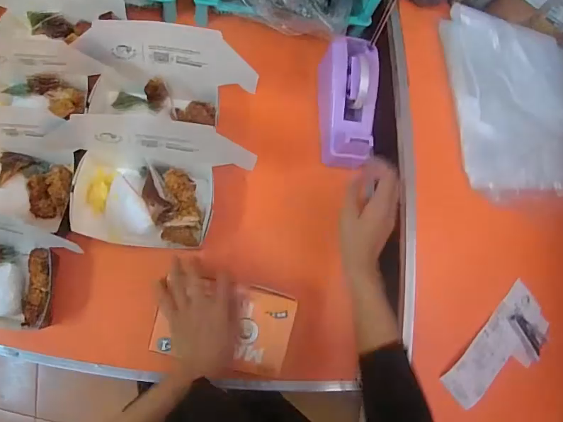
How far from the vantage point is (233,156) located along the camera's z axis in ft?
1.88

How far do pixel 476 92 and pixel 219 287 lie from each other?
489 millimetres

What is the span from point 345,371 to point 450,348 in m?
0.18

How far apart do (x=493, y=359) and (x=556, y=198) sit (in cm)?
29.0

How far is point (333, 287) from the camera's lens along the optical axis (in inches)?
26.67

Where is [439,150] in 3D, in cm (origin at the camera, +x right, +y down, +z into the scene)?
(24.2, -8.7, 62.8)

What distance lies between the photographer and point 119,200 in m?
0.58

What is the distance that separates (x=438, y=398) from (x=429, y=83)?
1.576 feet

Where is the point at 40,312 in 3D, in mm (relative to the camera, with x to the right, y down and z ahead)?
(-330, 149, 529)

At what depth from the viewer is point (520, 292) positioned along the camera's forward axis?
0.62 metres

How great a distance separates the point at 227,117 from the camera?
695 millimetres

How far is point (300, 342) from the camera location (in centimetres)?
67.7

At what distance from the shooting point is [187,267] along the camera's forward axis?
54.5cm

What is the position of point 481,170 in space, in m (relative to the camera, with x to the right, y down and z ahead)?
(0.313, -0.056, 0.627)

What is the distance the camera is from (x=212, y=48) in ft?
1.80

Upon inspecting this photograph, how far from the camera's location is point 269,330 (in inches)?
22.03
